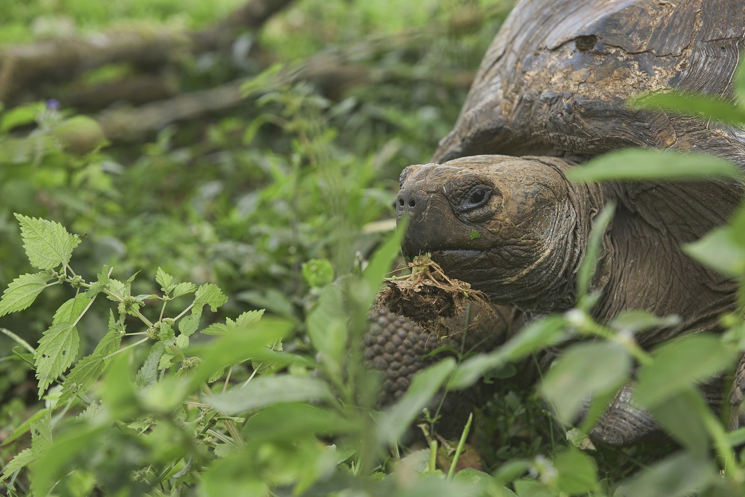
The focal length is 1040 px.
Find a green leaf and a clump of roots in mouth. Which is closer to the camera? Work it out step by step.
Green leaf: pixel (270, 393), depth ≈ 59.3 cm
Clump of roots in mouth: pixel (432, 298), depth ≈ 85.5 cm
Depths: 59.3 < 85.5
Closer to the camera: green leaf
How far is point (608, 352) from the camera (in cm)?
56.6
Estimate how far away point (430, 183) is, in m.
0.858
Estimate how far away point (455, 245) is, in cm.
85.9
